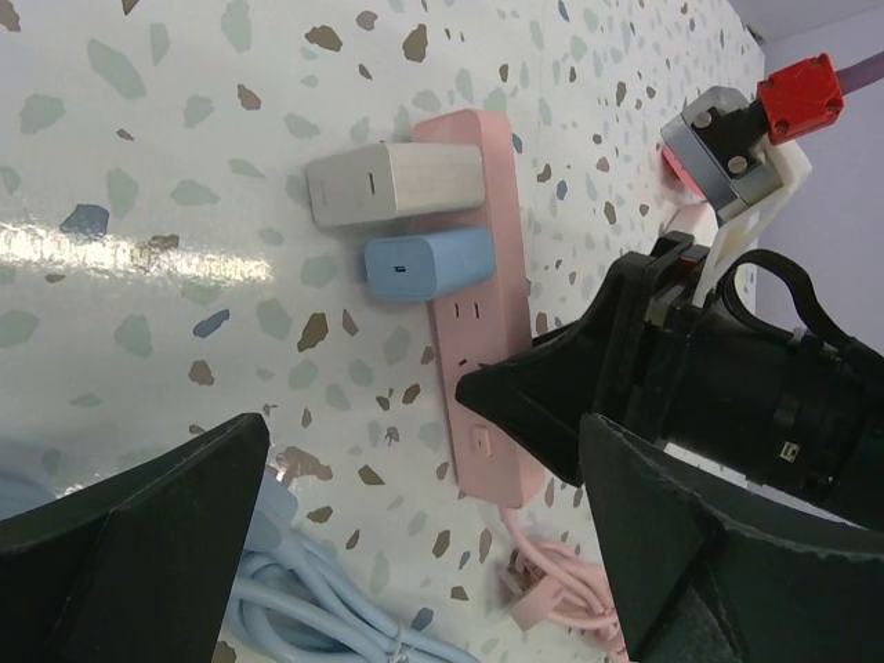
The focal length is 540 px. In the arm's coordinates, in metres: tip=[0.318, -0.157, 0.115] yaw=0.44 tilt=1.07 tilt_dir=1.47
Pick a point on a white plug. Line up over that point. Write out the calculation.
White plug: at (373, 183)
Going straight down, the gripper lands at: (252, 395)
Error right in the image ≈ 0.024 m
Error up in the image ≈ 0.083 m
Image right, in the arm's axes = (cos(yaw), sin(yaw)) = (cos(0.44), sin(0.44)) = (0.905, 0.426)
Image up, in the arm's axes = (-sin(yaw), cos(yaw)) = (-0.426, 0.905)
Move = error right * image right + error up * image up = 0.024 * (0.905, 0.426) + 0.083 * (-0.426, 0.905) = (-0.014, 0.085) m
Goal = tip + move = (0.318, -0.157) + (-0.014, 0.085) = (0.304, -0.072) m
Length of the move = sqrt((-0.014)^2 + 0.085^2) = 0.086 m
Lined up already (within 0.02 m)? 0.086 >= 0.02, so no
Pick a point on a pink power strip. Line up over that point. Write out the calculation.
Pink power strip: at (484, 321)
Going straight down, the gripper lands at: (252, 395)
Error right in the image ≈ 0.098 m
Error up in the image ≈ 0.034 m
Image right, in the arm's axes = (cos(yaw), sin(yaw)) = (cos(0.44), sin(0.44)) = (0.905, 0.426)
Image up, in the arm's axes = (-sin(yaw), cos(yaw)) = (-0.426, 0.905)
Move = error right * image right + error up * image up = 0.098 * (0.905, 0.426) + 0.034 * (-0.426, 0.905) = (0.074, 0.073) m
Goal = tip + move = (0.318, -0.157) + (0.074, 0.073) = (0.392, -0.084) m
Length of the move = sqrt(0.074^2 + 0.073^2) = 0.104 m
Lined up already (within 0.02 m)? 0.104 >= 0.02, so no
